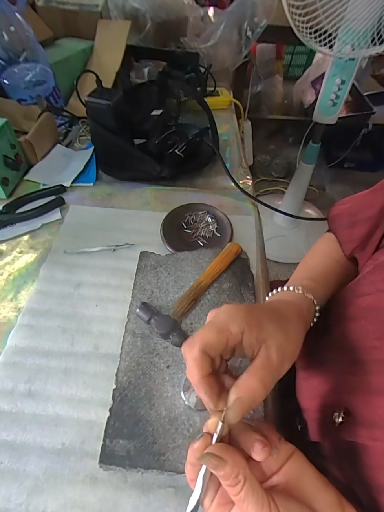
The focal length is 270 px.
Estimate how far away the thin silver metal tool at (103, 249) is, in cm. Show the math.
Opposite edges: (64, 253), (134, 245)
Real span parallel to the image plane ≈ 11.0 cm
Span in the image = sqrt((134 - 64)^2 + (253 - 245)^2) = 70 px
Depth = focal length * real span / span in the image = 270 * 11.0 / 70 = 42.4 cm
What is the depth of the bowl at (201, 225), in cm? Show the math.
Opposite edges: (160, 231), (232, 225)
Real span parallel to the image plane ≈ 12.0 cm
Span in the image = sqrt((232 - 160)^2 + (231 - 225)^2) = 72 px
Depth = focal length * real span / span in the image = 270 * 12.0 / 72 = 45.0 cm
